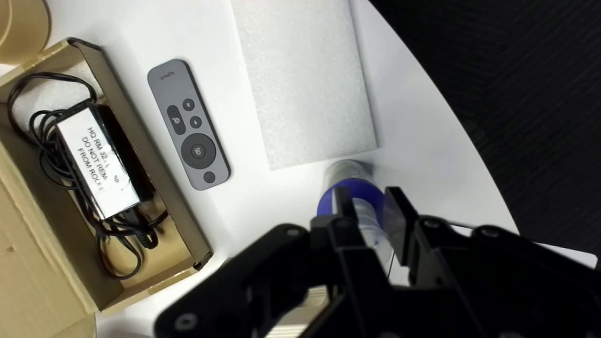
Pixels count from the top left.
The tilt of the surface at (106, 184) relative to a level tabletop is 4 degrees.
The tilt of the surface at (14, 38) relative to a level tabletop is 88 degrees.
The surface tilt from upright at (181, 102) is 89 degrees.
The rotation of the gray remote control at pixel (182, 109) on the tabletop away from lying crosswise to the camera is 69 degrees.
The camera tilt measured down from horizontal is 81 degrees.
